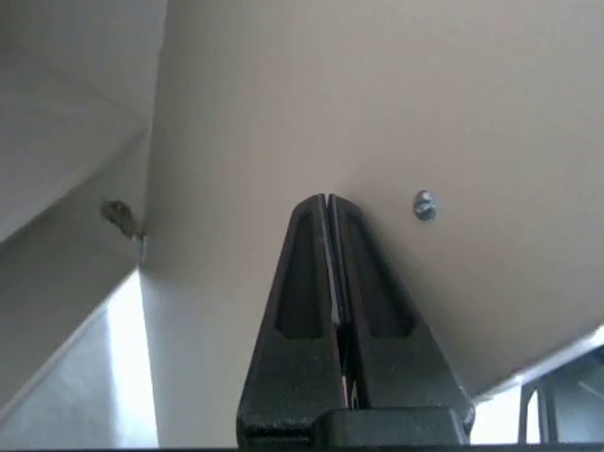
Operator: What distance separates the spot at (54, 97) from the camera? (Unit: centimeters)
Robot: 43.0 centimeters
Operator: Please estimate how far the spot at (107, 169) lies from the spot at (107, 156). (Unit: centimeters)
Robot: 11.4 centimeters
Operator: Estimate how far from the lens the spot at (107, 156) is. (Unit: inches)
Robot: 16.2 inches
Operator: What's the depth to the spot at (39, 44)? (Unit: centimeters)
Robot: 43.7 centimeters
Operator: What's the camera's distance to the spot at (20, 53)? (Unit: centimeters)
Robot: 45.1 centimeters
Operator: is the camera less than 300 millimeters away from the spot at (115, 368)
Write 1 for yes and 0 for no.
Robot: 0
